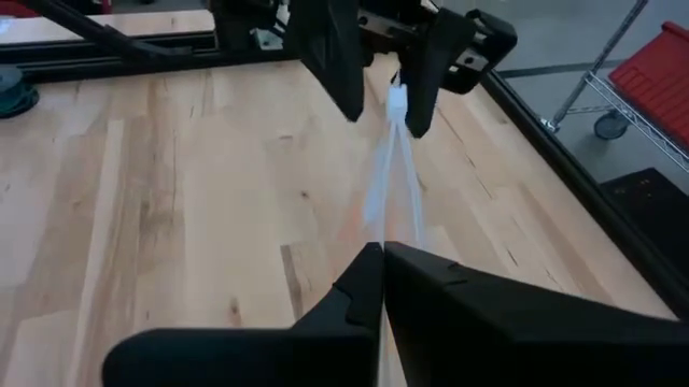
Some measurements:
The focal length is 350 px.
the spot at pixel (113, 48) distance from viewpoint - 0.468 meters
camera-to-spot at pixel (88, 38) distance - 0.450 meters
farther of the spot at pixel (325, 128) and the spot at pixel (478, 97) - The spot at pixel (478, 97)
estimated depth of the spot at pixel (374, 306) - 0.065 meters
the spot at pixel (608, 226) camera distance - 0.392 meters
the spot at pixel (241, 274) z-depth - 0.332 meters
